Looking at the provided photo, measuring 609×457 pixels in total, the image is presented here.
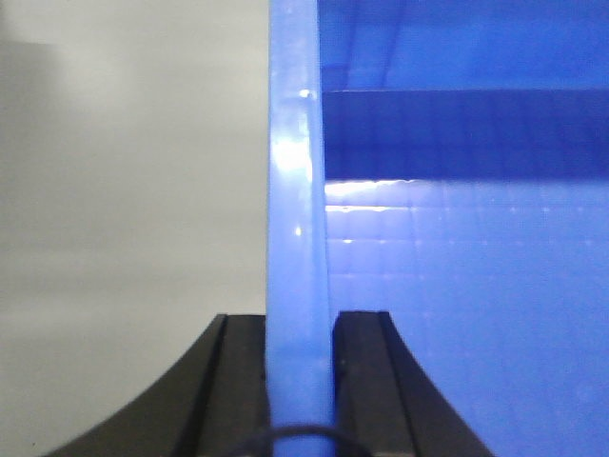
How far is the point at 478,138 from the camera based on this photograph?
0.320m

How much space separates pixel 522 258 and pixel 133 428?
0.273 metres

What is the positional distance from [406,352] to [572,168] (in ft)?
0.891

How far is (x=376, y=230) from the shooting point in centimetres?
29.2

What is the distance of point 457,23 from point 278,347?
0.804ft

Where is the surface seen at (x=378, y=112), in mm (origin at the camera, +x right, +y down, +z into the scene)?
(59, -67, 324)

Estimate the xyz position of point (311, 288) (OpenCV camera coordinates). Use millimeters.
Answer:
(5, 19, 113)

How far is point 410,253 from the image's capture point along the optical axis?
285 mm

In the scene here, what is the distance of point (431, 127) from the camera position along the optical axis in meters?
0.321

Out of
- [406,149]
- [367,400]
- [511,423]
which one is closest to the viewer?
[367,400]

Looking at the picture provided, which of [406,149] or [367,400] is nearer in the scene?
[367,400]

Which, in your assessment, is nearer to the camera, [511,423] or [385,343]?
[385,343]

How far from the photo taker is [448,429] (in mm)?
72

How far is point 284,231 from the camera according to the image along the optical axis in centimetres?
10.3

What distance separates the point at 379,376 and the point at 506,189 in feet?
0.774

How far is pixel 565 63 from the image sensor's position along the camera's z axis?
12.29 inches

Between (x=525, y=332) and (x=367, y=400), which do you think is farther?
(x=525, y=332)

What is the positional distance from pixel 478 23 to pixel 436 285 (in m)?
0.155

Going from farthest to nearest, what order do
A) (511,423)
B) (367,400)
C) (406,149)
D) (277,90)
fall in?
(406,149)
(511,423)
(277,90)
(367,400)

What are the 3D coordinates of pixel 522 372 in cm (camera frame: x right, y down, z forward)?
(11.9, 8.4, 24.4)

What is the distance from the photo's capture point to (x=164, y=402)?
76mm

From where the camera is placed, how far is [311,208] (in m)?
0.105

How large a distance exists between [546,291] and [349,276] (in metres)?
0.117
